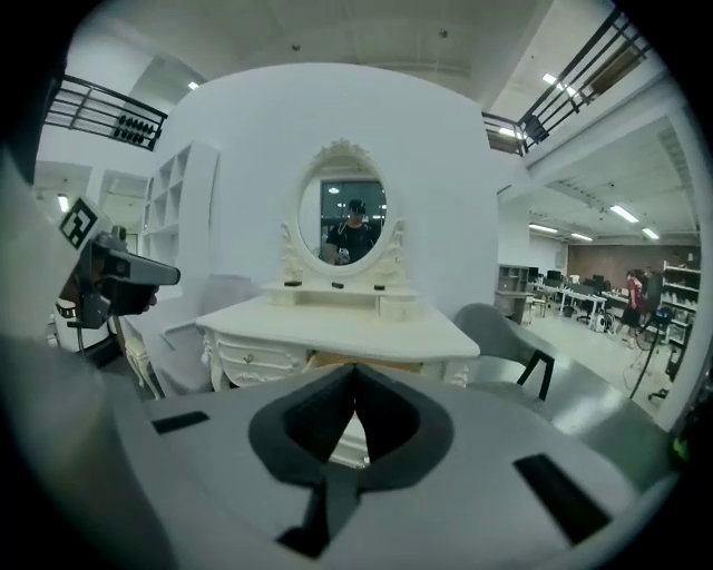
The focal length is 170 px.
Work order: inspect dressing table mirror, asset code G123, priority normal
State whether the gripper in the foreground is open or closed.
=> Closed, with the fingertips touching
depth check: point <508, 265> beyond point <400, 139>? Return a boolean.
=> true
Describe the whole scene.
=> A cream dressing table with an oval mirror stands against a white wall, with a gripper in the foreground. A person wearing a dark top and a cap is reflected in the mirror. To the right is an open workspace with desks, shelves and people, and railings run along an upper level.
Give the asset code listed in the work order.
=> G123
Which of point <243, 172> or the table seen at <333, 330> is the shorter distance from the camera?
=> the table seen at <333, 330>
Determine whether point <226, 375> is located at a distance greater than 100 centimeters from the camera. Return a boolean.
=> false
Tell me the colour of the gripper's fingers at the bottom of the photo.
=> The gripper's fingers are black.
